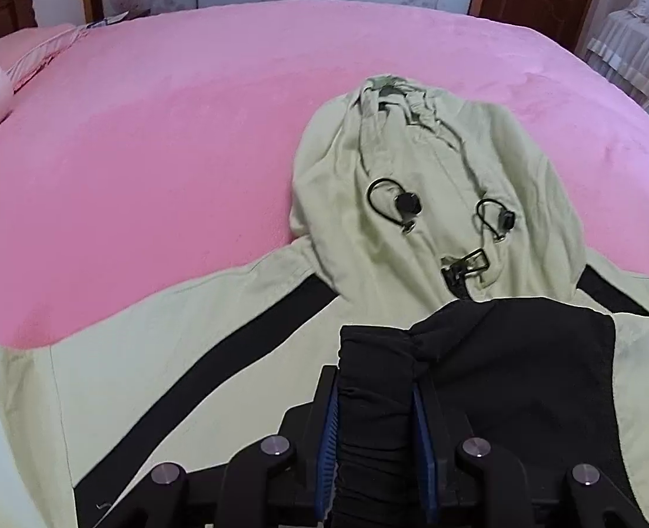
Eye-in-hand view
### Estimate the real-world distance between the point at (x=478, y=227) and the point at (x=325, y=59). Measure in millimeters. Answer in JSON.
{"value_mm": 410}

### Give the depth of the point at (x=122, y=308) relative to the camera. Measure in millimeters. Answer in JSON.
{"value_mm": 210}

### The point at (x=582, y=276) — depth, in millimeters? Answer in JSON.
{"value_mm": 212}

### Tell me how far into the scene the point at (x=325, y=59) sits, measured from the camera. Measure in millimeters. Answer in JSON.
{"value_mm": 502}

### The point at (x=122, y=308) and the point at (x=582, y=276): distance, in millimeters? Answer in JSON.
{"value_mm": 319}

